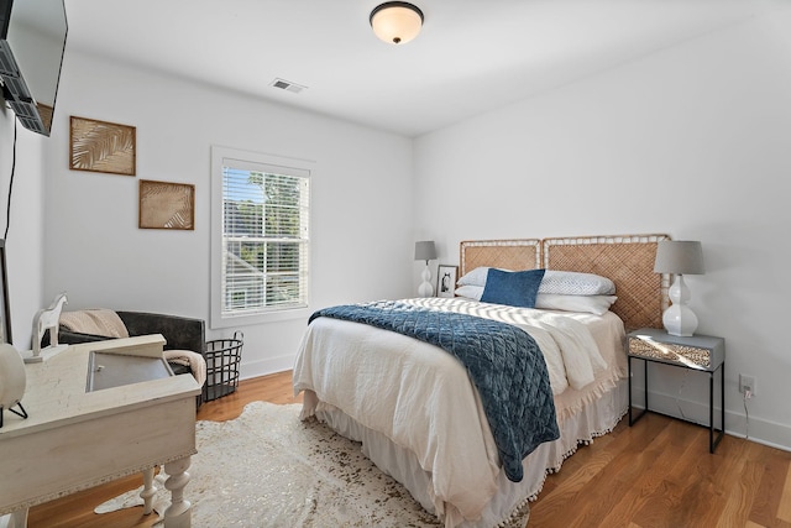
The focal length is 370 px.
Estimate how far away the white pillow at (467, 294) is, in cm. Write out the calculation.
Endpoints: (456, 289), (482, 294)
True size: about 26.3 cm
Size in the image = sqrt((482 - 456)^2 + (294 - 289)^2) = 26 px
Distance = focal length * true size / size in the image = 370 * 26.3 / 26 = 374.3 cm
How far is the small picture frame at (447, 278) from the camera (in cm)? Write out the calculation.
Endpoints: (447, 264), (447, 297)
True size: about 39.7 cm
Size in the image = 297 - 264 = 33 px
Distance = focal length * true size / size in the image = 370 * 39.7 / 33 = 445.1 cm
